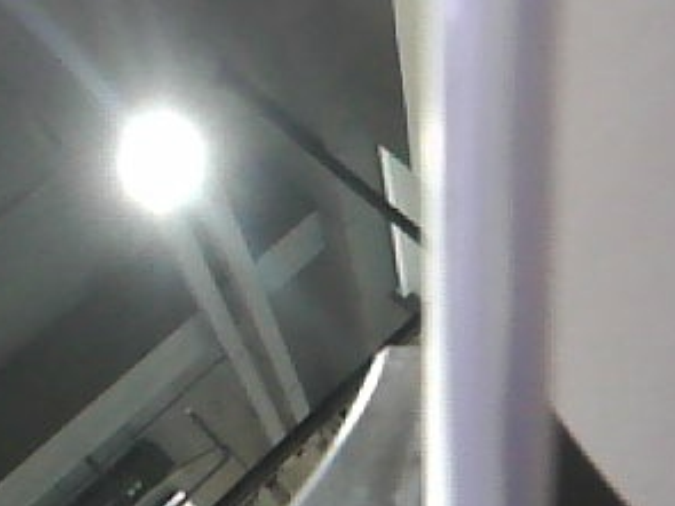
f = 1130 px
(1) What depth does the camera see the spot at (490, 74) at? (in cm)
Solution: 8 cm
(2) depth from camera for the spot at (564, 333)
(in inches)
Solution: 11 in
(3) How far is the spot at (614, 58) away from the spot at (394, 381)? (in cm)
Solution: 20 cm
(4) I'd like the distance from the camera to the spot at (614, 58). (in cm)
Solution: 29 cm
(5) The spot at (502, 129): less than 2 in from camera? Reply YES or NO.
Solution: NO
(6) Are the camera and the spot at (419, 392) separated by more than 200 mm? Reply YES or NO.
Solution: NO
